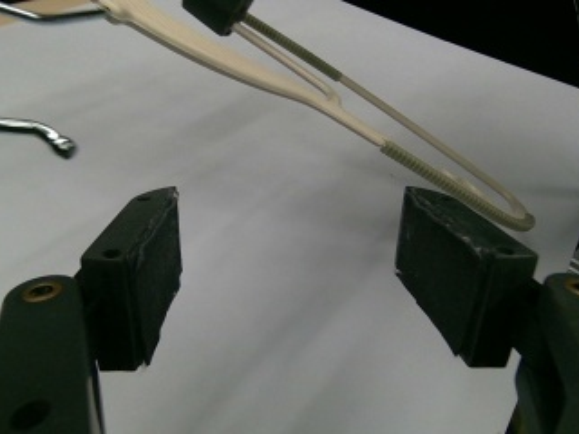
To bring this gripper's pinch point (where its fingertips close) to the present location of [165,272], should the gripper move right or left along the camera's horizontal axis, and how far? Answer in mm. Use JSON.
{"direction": "left", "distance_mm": 27}

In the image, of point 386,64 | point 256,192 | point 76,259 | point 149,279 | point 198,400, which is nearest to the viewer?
point 149,279

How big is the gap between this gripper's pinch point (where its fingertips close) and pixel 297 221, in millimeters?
140

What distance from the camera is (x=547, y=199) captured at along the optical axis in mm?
302

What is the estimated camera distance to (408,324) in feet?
0.692

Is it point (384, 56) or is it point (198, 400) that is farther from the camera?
point (384, 56)

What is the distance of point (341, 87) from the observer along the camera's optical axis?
0.369 m

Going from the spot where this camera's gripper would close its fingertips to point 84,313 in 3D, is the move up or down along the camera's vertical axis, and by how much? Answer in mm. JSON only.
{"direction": "down", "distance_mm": 21}

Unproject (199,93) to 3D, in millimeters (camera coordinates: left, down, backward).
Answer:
(76, -105, -327)

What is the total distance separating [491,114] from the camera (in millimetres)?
378

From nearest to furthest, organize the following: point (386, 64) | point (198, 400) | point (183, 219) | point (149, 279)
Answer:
point (149, 279)
point (198, 400)
point (183, 219)
point (386, 64)

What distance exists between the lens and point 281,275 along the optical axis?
0.716ft

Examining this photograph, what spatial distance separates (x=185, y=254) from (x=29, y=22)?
325 mm

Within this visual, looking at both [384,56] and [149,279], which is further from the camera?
[384,56]

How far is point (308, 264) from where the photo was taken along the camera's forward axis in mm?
226

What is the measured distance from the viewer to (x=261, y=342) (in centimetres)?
19.0

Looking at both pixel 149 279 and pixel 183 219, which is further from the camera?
pixel 183 219

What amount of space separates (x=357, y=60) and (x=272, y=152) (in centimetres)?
18.9

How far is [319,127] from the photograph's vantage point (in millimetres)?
320

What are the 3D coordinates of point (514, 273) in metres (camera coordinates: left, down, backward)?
(-0.042, 0.011, -0.076)

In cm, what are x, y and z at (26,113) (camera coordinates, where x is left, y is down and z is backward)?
(19.4, -7.7, -27.6)

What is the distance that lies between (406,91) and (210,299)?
0.287 metres

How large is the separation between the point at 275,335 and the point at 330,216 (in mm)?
91

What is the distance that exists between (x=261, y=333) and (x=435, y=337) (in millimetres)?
91

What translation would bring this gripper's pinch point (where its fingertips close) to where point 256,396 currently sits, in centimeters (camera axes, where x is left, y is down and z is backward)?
(1.3, 8.4, -6.5)

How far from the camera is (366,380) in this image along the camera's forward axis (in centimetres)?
18.7
